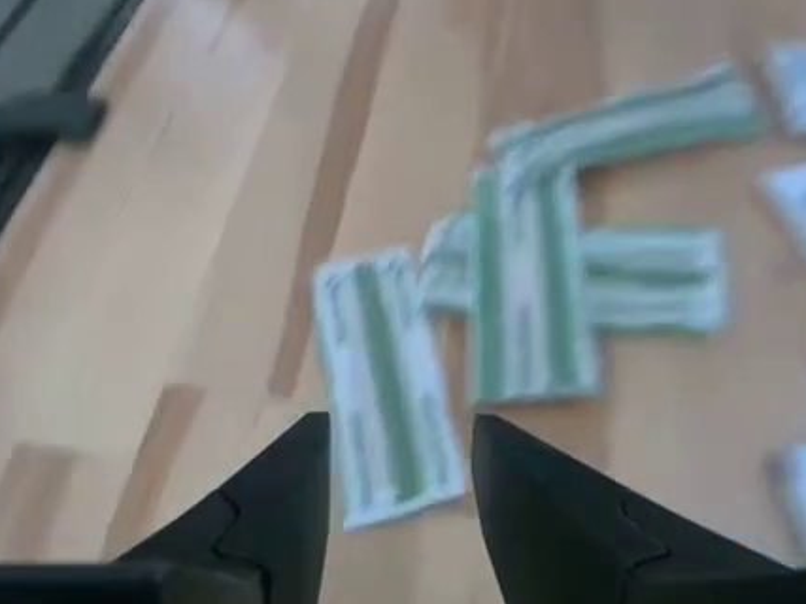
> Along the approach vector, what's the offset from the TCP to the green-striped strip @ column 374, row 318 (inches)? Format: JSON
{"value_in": 3.5}
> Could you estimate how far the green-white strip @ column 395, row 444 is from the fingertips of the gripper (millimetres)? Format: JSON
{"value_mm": 64}
